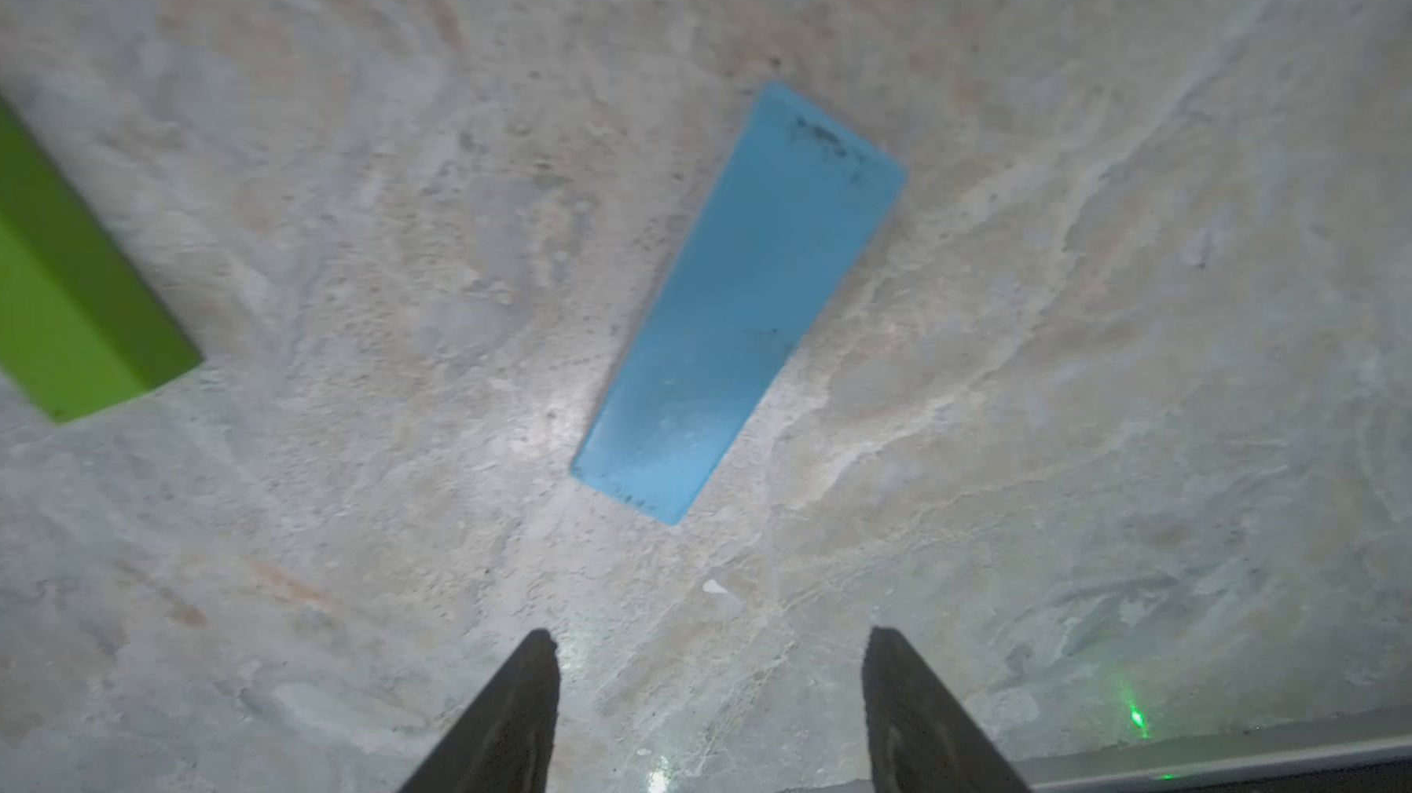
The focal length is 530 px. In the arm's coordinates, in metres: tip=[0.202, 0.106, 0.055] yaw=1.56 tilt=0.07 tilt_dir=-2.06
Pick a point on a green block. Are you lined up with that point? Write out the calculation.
Green block: pixel (86, 359)
Where the gripper would land: (727, 473)
Offset right in the picture ≈ -0.136 m
Offset up in the picture ≈ 0.036 m
Picture right, in the arm's axes = (cos(yaw), sin(yaw)) = (cos(1.56), sin(1.56)) = (0.011, 1.000)
Picture up, in the arm's axes = (-sin(yaw), cos(yaw)) = (-1.000, 0.011)
Move = offset right × picture right + offset up × picture up = -0.136 × (0.011, 1.000) + 0.036 × (-1.000, 0.011) = (-0.037, -0.136) m
Goal = tip + move = (0.202, 0.106) + (-0.037, -0.136) = (0.165, -0.030) m
Distance to move = √((-0.037)² + (-0.136)²) = 0.141 m
Lined up (within 0.02 m)? 0.141 ≥ 0.02, so no
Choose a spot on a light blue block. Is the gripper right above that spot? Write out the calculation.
Light blue block: pixel (805, 192)
Where the gripper would land: (727, 473)
Offset right in the picture ≈ 0.012 m
Offset up in the picture ≈ 0.070 m
Picture right, in the arm's axes = (cos(yaw), sin(yaw)) = (cos(1.56), sin(1.56)) = (0.011, 1.000)
Picture up, in the arm's axes = (-sin(yaw), cos(yaw)) = (-1.000, 0.011)
Move = offset right × picture right + offset up × picture up = 0.012 × (0.011, 1.000) + 0.070 × (-1.000, 0.011) = (-0.070, 0.013) m
Goal = tip + move = (0.202, 0.106) + (-0.070, 0.013) = (0.132, 0.119) m
Distance to move = √((-0.070)² + 0.013²) = 0.071 m
Lined up (within 0.02 m)? 0.071 ≥ 0.02, so no
